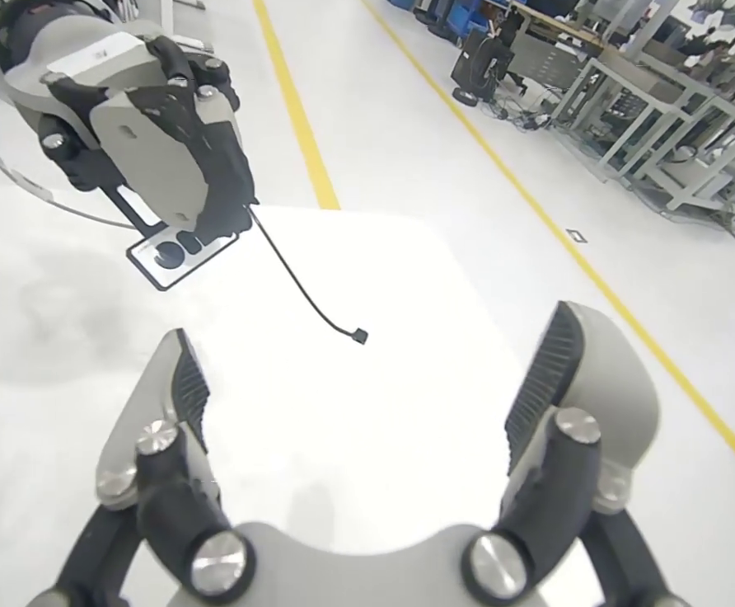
### The spot at (402, 298) and the spot at (395, 185): distance? Answer in feet.
5.6

### The spot at (259, 149) and the spot at (430, 158): distance? Answer in feet.
3.7

### The spot at (437, 83) and the spot at (675, 135): distance? Answer in feet.
6.8

### Could you check if the spot at (675, 135) is closer to the camera than 4 feet? True or false?
False.

### I need to know if the spot at (402, 298) is closer than 2.1 feet to the camera. True or false?
True.

### Say which is more distant from the camera: the spot at (430, 158) or the spot at (437, 83).
spot at (437, 83)

